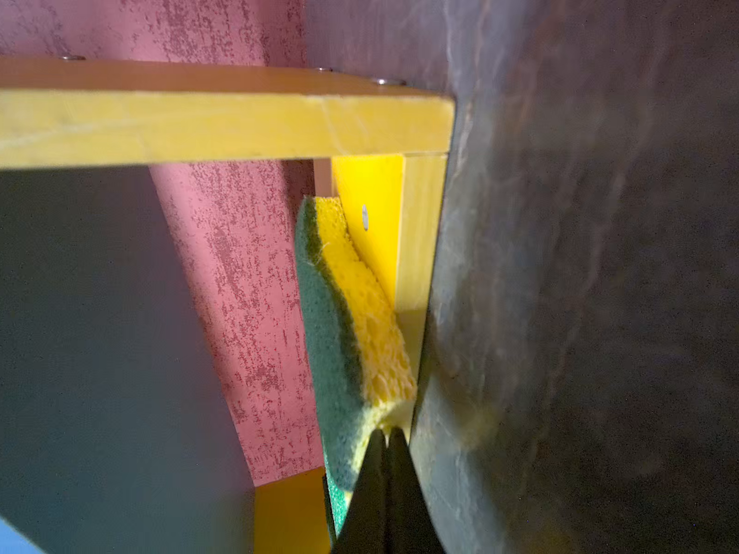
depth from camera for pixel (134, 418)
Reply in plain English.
From the viewpoint of this photo, pixel (134, 418) is 17.7 cm away.
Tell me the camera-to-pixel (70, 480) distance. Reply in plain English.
Measured from the camera, pixel (70, 480) is 12.5 cm away.
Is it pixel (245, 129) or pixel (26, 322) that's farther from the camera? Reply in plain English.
Checking pixel (245, 129) against pixel (26, 322), the farther from the camera turns out to be pixel (26, 322).
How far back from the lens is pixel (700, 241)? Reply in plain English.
Pixel (700, 241) appears at a camera distance of 3.2 cm.
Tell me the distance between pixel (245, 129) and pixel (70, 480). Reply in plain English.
Straight-line distance, pixel (245, 129) to pixel (70, 480): 14.7 cm.
